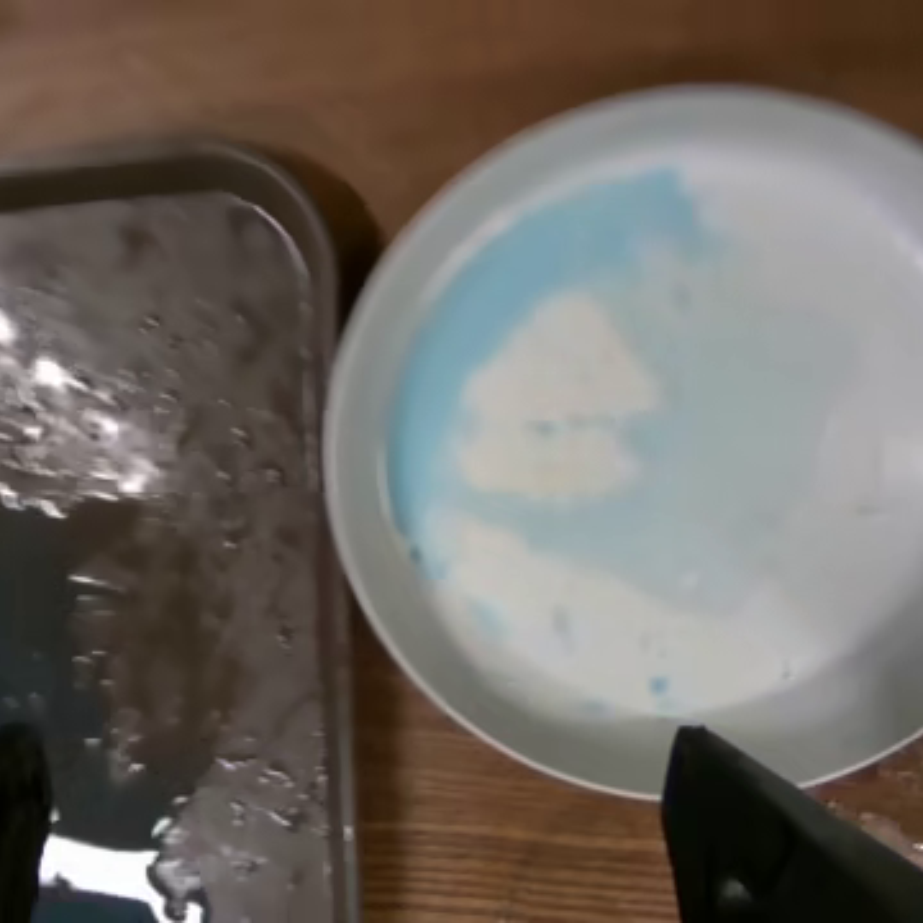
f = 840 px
[request] What side-to-side motion aligns the claw with the plate at (708, 414)? No need to be exact.
[reply] 0.10 m right.
[request] how far ahead along the gripper direction is the plate at (708, 414)
No need to be exact.
[reply] About 0.15 m along the axis.
